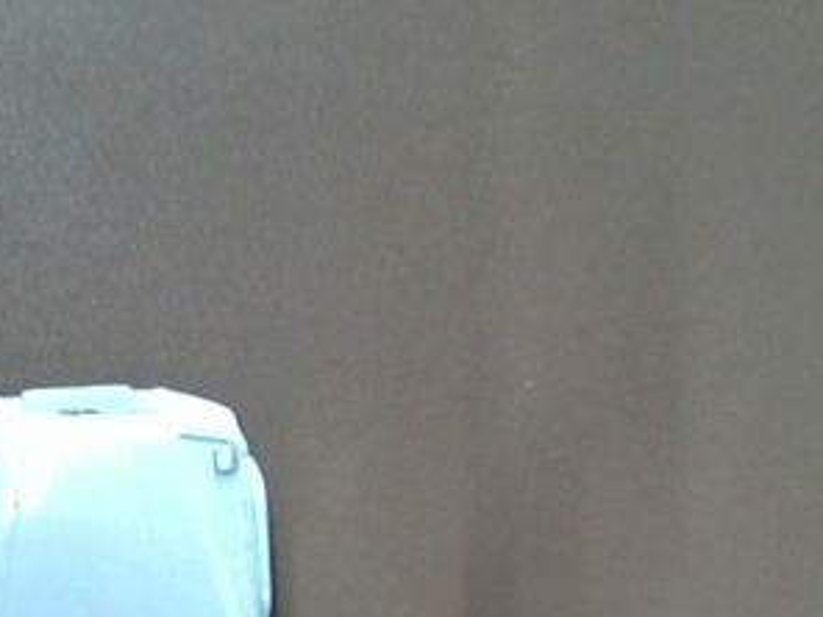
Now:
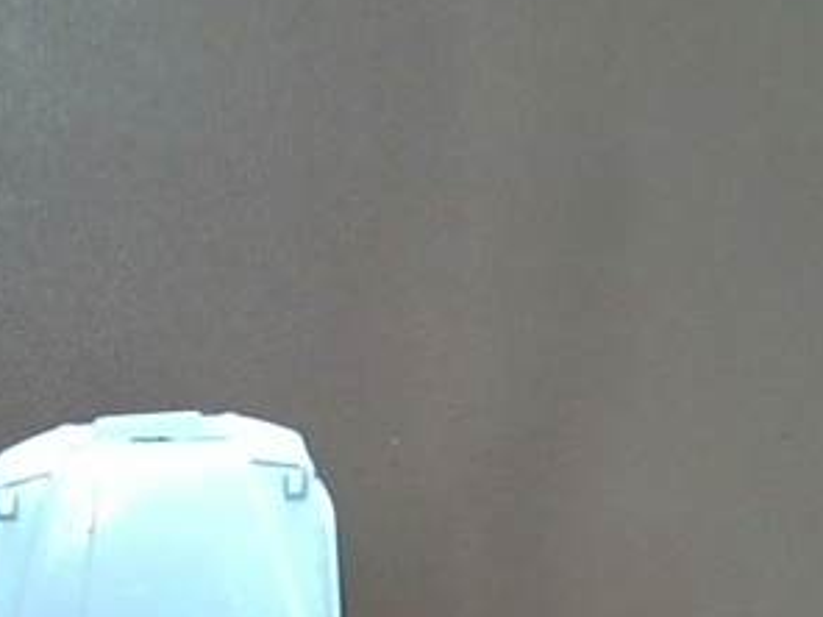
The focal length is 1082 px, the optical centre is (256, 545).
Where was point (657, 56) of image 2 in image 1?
[812, 19]
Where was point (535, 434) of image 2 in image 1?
[666, 387]
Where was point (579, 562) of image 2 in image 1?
[700, 517]
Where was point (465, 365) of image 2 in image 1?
[604, 313]
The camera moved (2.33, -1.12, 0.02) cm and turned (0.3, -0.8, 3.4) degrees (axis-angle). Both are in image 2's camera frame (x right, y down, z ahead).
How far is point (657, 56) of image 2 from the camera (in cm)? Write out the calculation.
Same point in image 1: (812, 19)
Lens distortion: small
Corrected for the turn = (812, 19) rotated by (-0.3, 0.8, -3.4) degrees = (797, -10)
Parallax in x = 797 − 657 = 140 px
Pixels from centre = 797 − 256 = 541 px
Depth = (focal length × move right − pixels from centre × move ahead) ÷ parallax = (1082 × 2.33 − 541 × 0.02) ÷ 140 = (2521.06 − 10.82) ÷ 140 = 2510.24 ÷ 140 = 17.9 cm
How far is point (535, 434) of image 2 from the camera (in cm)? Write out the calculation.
Same point in image 1: (666, 387)
Lens distortion: small
Corrected for the turn = (666, 387) rotated by (-0.3, 0.8, -3.4) degrees = (673, 367)
Parallax in x = 673 − 535 = 138 px
Pixels from centre = 673 − 256 = 417 px
Depth = (focal length × move right − pixels from centre × move ahead) ÷ parallax = (1082 × 2.33 − 417 × 0.02) ÷ 138 = (2521.06 − 8.34) ÷ 138 = 2512.72 ÷ 138 = 18.2 cm
